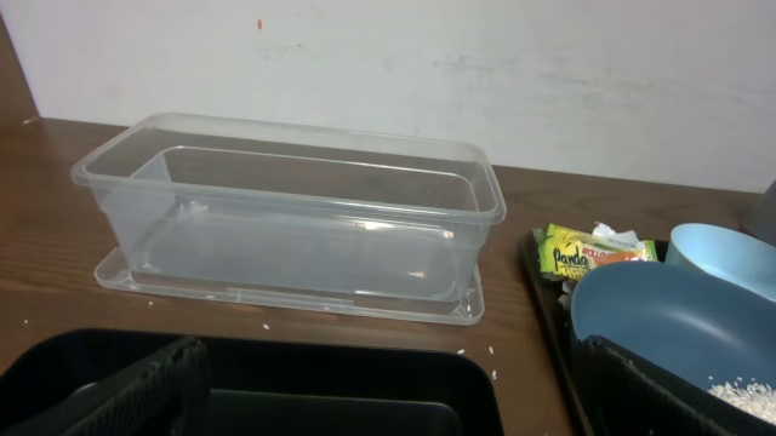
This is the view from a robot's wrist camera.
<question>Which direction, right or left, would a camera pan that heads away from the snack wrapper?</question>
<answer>left</answer>
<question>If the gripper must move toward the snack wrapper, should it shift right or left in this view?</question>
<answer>right</answer>
